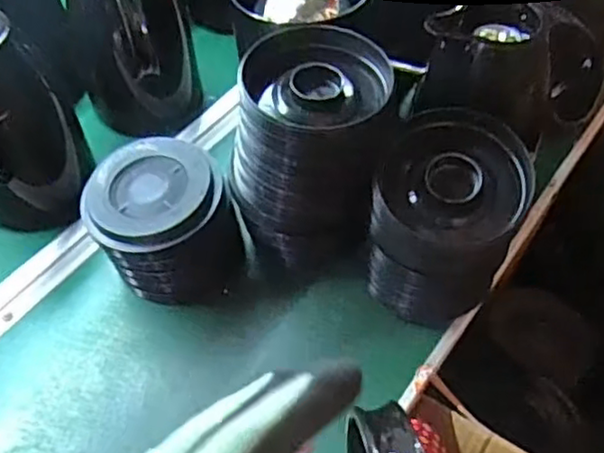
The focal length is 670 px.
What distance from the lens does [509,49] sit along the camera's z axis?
56.5 cm

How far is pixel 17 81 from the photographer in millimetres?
628

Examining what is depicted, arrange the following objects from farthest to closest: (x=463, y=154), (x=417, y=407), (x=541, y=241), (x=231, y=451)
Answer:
(x=541, y=241) > (x=417, y=407) > (x=463, y=154) > (x=231, y=451)

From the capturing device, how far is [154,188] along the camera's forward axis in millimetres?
587

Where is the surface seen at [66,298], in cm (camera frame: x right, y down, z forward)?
(-22.5, 6.9, 63.8)

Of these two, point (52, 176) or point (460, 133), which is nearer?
point (460, 133)

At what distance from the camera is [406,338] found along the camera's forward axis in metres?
0.601

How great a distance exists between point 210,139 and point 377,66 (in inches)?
10.53

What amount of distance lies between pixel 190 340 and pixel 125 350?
58 mm

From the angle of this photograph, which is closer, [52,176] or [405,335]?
[405,335]

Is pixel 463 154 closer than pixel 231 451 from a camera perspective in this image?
No

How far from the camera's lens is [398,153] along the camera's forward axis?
0.542 metres

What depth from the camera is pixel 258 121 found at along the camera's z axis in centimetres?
53.1

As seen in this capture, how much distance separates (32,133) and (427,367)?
43.6cm

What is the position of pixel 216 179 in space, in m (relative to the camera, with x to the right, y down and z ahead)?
(-0.075, -0.041, 0.587)

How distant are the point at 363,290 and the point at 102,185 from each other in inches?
10.28

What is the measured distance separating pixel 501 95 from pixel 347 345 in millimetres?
260

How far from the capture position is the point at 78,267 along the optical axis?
65.8 cm

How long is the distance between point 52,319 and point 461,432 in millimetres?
386

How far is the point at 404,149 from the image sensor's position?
0.541m

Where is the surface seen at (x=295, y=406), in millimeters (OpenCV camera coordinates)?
(-2, 62, 230)

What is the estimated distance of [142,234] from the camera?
0.558m

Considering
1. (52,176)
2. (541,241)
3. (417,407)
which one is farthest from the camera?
(541,241)
